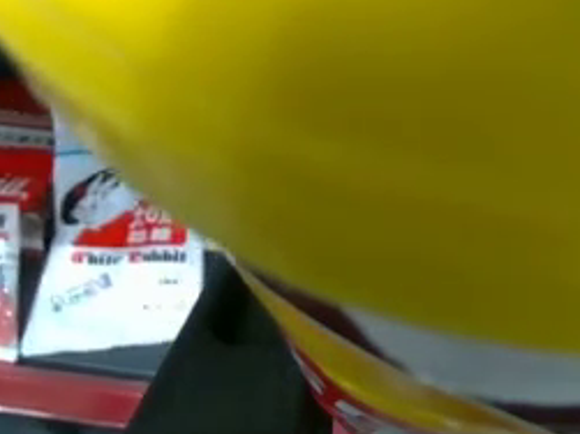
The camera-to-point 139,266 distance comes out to 63.4cm.
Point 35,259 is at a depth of 65.8cm.
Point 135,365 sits 62.1cm from the camera.
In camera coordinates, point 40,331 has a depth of 63.1cm.
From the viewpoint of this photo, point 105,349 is 62.4cm away.
